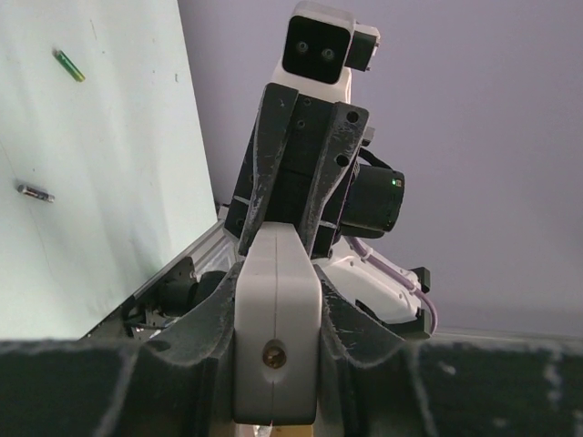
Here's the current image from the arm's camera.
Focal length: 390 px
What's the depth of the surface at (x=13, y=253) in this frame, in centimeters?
42.9 centimeters
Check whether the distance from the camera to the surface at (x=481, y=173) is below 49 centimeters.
No
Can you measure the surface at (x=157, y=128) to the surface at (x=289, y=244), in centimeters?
61.6 centimeters
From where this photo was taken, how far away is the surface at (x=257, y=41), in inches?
30.7 inches
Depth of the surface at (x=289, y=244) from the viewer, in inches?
5.3 inches
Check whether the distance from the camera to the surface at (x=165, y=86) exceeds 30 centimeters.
Yes
